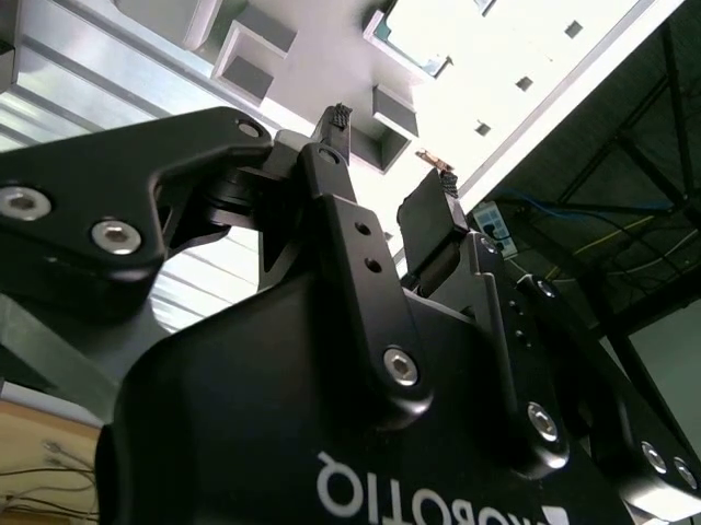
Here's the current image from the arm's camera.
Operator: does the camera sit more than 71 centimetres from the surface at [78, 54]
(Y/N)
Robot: N
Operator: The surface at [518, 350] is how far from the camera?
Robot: 9.0 centimetres
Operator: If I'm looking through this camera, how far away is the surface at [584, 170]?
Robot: 120.8 centimetres
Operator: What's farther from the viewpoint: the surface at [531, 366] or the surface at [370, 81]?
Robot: the surface at [370, 81]
